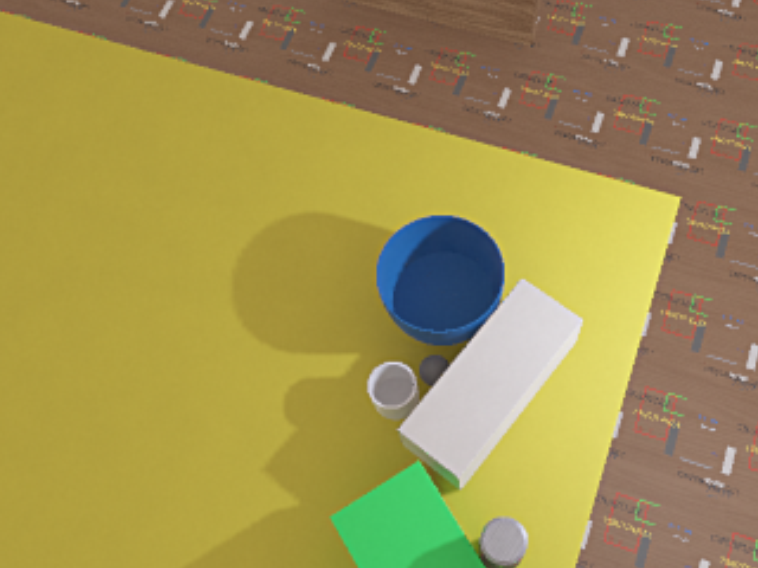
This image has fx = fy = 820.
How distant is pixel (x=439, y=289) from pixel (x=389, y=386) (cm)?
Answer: 15.6
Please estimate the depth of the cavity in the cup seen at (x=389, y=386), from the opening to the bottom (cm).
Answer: 5.6
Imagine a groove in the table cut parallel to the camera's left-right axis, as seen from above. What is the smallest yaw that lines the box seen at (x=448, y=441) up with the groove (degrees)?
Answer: 50
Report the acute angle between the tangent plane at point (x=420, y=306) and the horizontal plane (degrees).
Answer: 0
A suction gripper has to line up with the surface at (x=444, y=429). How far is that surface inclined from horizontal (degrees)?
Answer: 0
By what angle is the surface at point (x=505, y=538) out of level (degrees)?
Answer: 0
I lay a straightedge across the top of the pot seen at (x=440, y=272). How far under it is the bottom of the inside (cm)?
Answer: 8.6
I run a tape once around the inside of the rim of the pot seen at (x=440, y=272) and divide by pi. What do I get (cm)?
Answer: 16.6
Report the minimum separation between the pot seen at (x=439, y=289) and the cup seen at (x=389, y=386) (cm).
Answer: 4.2
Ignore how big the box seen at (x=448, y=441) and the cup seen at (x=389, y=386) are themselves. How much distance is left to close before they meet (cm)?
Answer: 1.8
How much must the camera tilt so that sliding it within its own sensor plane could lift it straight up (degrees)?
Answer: 65
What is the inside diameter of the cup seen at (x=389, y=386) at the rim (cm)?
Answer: 5.7
